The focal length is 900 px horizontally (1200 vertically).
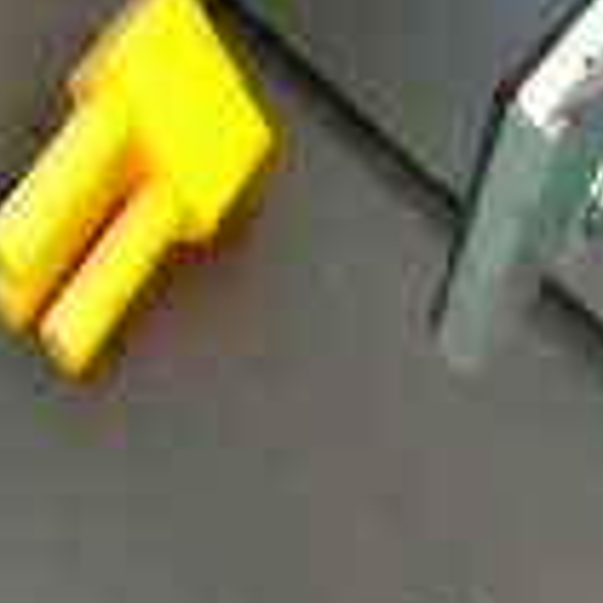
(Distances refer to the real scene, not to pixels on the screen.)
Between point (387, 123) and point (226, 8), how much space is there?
0.300ft

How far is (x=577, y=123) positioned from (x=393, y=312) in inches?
9.44

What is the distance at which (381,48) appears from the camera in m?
0.372

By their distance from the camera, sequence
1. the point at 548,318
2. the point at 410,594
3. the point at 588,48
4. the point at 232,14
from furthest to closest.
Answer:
the point at 232,14 → the point at 548,318 → the point at 410,594 → the point at 588,48

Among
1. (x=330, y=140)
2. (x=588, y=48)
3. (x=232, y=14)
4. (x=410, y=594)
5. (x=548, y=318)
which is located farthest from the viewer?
(x=232, y=14)

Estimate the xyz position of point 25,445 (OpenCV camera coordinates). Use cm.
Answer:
(-9.7, 3.8, 30.9)

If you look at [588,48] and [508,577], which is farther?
[508,577]

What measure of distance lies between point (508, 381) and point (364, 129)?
0.102 m

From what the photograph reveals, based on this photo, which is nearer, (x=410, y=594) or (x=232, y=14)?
(x=410, y=594)

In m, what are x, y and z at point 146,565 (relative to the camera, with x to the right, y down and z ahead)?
(-0.051, 0.065, 0.294)

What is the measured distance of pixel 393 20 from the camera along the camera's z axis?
370mm

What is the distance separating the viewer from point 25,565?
0.290m

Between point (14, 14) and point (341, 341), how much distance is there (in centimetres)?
16.0

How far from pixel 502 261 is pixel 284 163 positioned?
257 millimetres

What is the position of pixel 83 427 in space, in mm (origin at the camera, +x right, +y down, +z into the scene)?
(-77, 34, 314)

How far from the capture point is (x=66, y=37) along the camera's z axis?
1.177ft

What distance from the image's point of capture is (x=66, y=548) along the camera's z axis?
294mm

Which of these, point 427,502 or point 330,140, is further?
point 330,140

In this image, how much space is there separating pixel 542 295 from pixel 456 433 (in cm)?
6.0

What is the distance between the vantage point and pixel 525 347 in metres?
0.345

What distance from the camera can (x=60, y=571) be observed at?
291 mm

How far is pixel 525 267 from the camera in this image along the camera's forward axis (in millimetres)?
126

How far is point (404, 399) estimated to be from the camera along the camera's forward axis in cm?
33.1
